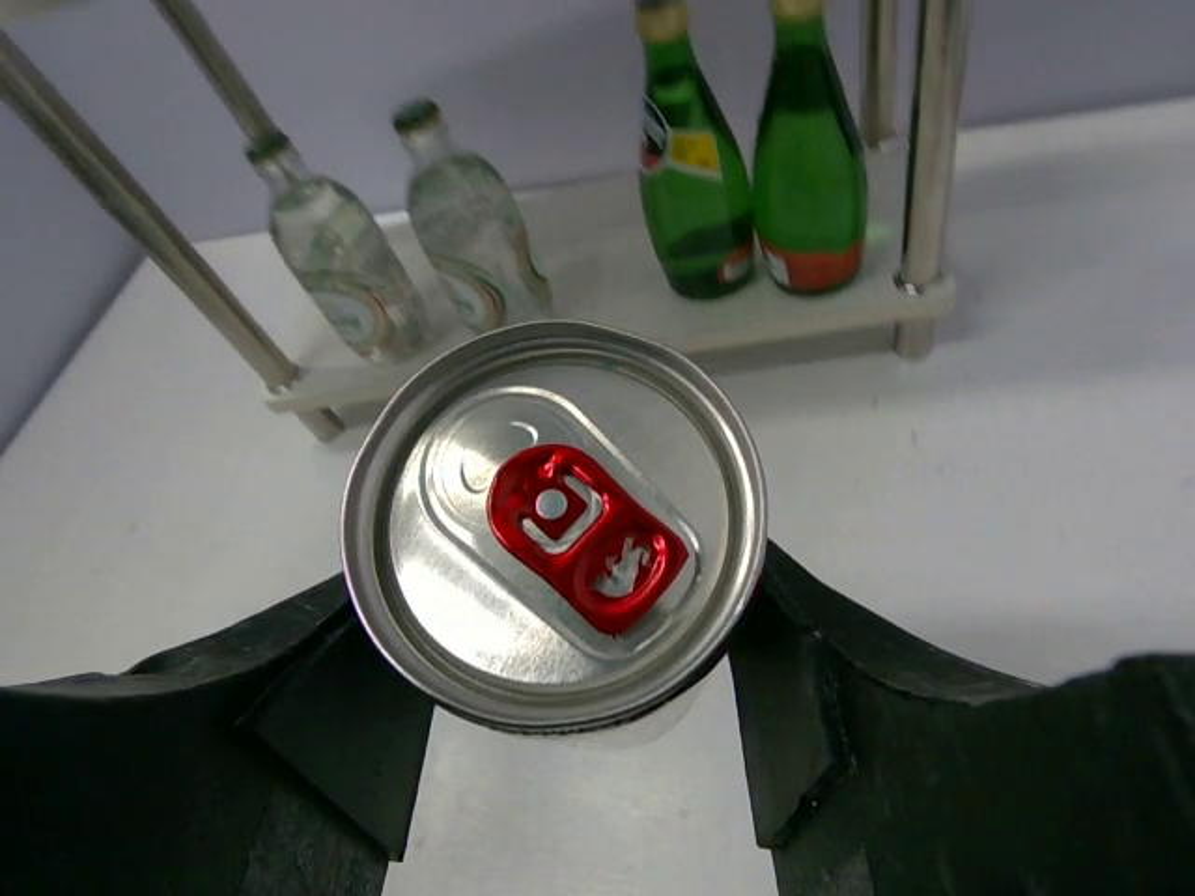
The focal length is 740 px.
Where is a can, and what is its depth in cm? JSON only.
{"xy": [553, 521], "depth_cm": 8.5}
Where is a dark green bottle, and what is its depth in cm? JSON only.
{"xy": [695, 187], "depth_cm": 42.3}
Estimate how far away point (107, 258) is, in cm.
84.5
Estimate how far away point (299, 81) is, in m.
0.680
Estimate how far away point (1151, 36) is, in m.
0.558
